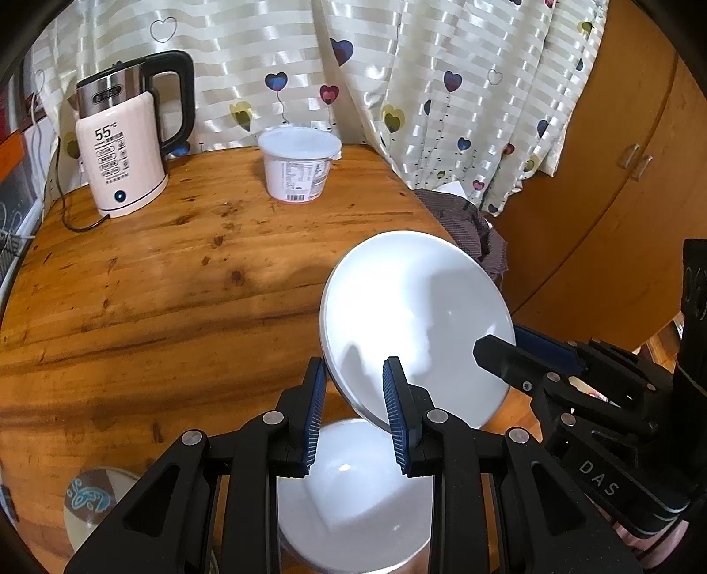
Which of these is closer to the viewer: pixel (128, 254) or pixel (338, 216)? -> pixel (128, 254)
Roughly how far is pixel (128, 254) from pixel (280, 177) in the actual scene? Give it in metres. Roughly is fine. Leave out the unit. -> 0.23
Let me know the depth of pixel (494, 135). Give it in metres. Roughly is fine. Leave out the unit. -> 0.64
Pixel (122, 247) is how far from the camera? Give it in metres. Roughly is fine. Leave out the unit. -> 0.27
